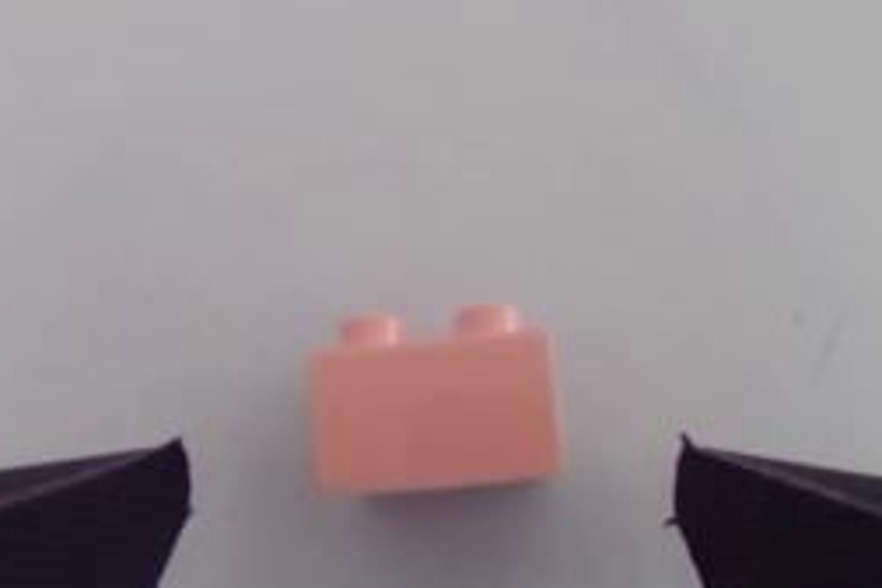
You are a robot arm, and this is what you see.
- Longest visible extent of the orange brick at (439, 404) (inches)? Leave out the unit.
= 1.2
